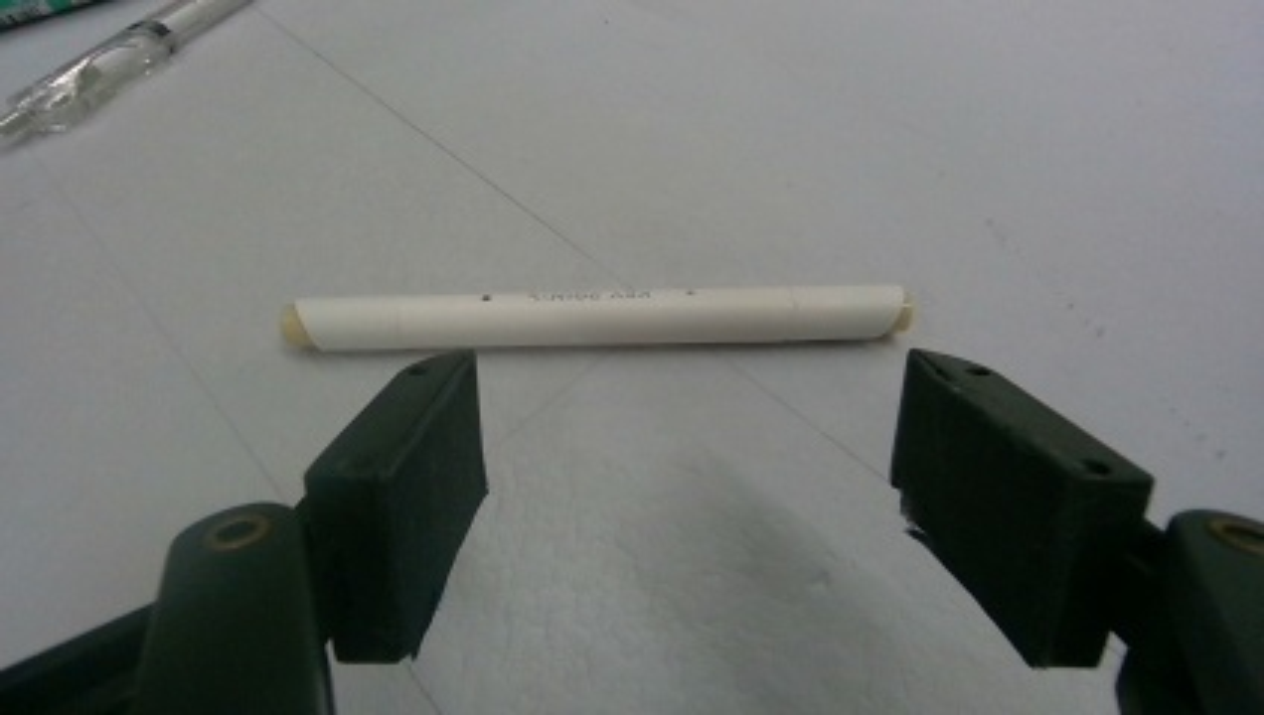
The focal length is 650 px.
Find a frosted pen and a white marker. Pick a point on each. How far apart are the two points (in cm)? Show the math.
Frosted pen: at (58, 99), depth ≈ 21.4 cm
White marker: at (863, 311), depth ≈ 15.1 cm
Difference in the image plane ≈ 25.6 cm
Depth difference = 21.4 - 15.1 = 6.3 cm
Total distance = √(difference in the image plane² + depth difference²) = √(25.6² + 6.3²) = 26.4 cm
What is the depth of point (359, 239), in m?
0.182
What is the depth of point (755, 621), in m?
0.124
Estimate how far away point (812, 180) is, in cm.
19.2
